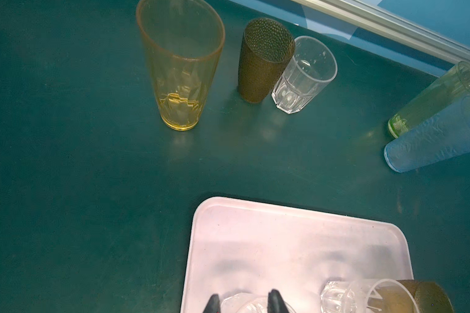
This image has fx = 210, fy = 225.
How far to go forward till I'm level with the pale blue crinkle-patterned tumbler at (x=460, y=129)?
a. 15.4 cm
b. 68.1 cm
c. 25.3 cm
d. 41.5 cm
c.
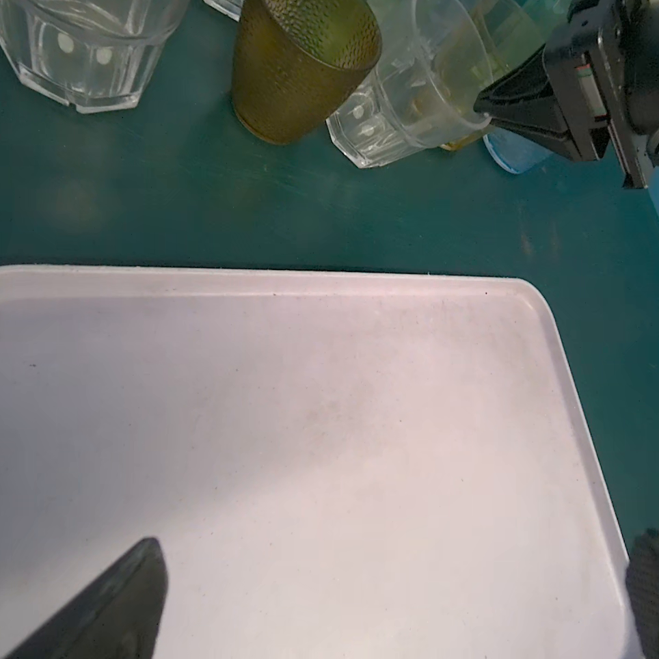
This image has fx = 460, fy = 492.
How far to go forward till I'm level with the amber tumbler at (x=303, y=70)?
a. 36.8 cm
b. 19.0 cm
b.
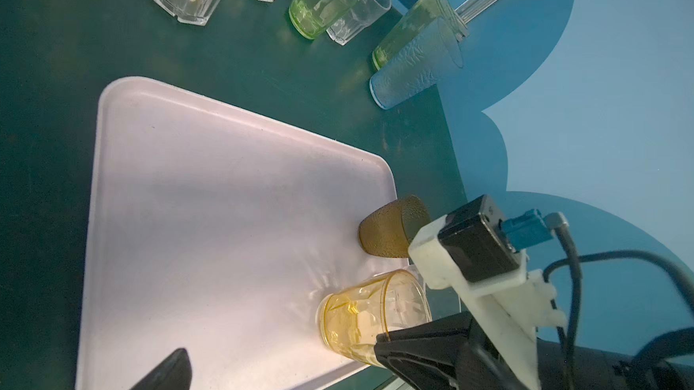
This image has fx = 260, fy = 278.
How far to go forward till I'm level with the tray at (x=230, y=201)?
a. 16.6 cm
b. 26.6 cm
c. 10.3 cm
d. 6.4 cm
a.
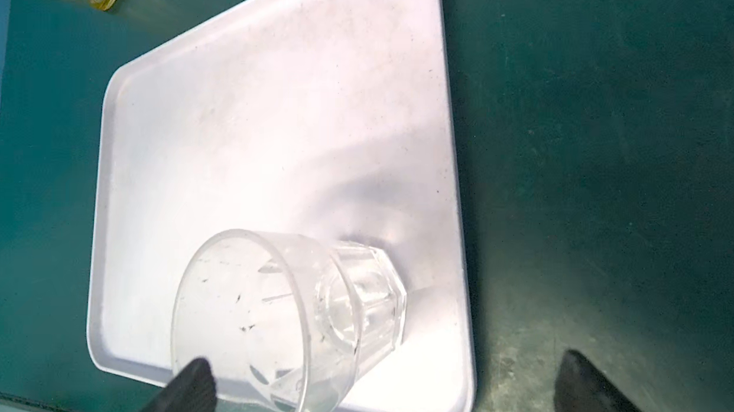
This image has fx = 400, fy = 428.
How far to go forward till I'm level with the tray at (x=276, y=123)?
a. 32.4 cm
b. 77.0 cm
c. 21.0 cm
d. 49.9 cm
c.
